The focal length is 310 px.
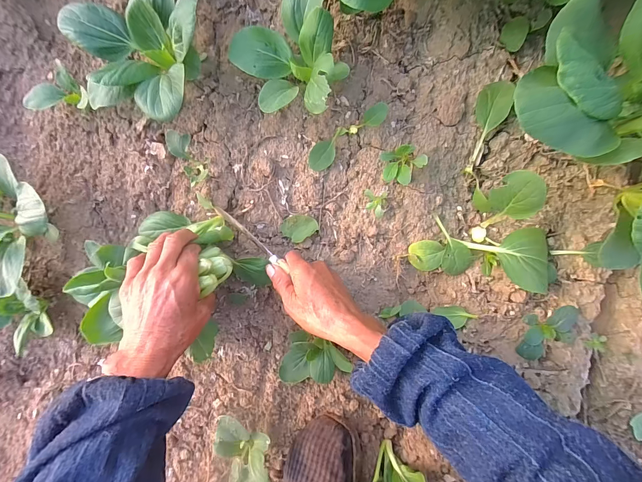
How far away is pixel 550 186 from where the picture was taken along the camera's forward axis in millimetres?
377

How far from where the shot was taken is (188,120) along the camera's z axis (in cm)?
42.3

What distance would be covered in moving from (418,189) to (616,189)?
0.213 meters

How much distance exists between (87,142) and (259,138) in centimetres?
26.8

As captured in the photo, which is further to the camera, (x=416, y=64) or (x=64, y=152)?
(x=64, y=152)

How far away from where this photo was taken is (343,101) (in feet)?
1.289

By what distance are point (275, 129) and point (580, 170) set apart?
1.226 feet

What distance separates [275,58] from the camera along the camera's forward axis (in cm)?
35.4

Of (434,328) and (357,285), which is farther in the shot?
(357,285)

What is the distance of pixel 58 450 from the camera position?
0.732 ft

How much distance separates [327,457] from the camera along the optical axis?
1.317 ft

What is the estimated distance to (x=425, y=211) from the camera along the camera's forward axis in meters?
0.390

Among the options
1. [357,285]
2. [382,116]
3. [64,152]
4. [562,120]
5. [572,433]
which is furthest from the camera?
[64,152]

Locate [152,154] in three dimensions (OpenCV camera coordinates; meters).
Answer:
(-0.233, -0.120, 0.428)

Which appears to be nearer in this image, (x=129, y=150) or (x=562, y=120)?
(x=562, y=120)

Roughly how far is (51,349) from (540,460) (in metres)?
0.651

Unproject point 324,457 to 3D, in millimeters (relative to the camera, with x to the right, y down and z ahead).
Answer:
(5, 282, 403)

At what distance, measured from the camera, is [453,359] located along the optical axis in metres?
0.248

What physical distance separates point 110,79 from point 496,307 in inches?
19.79

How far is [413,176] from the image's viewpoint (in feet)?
1.276

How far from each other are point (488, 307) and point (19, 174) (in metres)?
0.699

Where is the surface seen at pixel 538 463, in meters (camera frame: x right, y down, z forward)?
(0.144, 0.147, 0.204)

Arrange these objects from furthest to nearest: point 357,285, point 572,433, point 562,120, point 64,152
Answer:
point 64,152 → point 357,285 → point 562,120 → point 572,433
